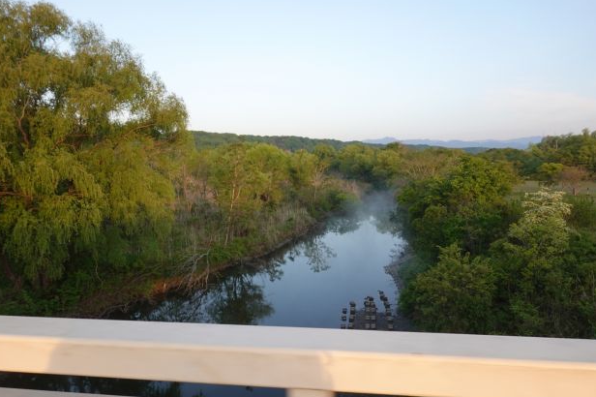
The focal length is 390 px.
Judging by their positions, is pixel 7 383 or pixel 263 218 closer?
pixel 7 383

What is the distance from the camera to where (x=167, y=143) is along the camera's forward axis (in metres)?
10.9

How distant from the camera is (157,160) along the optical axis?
35.2 feet

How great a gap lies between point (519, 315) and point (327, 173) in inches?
1473

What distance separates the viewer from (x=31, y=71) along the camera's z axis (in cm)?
801

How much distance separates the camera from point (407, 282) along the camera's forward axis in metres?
14.0

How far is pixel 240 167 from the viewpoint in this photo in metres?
18.1

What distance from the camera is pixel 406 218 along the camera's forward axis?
70.8ft

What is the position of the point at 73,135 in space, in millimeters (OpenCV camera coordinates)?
(-5176, -1458, 9057)

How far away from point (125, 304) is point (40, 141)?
5678 millimetres

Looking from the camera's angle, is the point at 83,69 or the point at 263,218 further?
the point at 263,218

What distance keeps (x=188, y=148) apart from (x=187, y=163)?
9.08 metres

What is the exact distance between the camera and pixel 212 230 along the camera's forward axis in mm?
17278

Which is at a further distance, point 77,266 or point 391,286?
point 391,286

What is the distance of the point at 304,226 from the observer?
2421 centimetres

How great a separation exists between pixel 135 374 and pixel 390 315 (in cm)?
1179

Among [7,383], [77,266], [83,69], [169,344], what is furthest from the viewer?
[77,266]

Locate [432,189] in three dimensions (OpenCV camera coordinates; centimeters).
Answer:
(594, -40, 1724)

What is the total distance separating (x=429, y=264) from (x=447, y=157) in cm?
1994

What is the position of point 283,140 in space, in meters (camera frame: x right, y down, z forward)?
(-2.77, -11.39, 77.63)

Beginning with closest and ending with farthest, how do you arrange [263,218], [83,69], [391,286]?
[83,69]
[391,286]
[263,218]

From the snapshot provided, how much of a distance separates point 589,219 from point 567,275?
4.91 meters

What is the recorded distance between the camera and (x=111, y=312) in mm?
11581
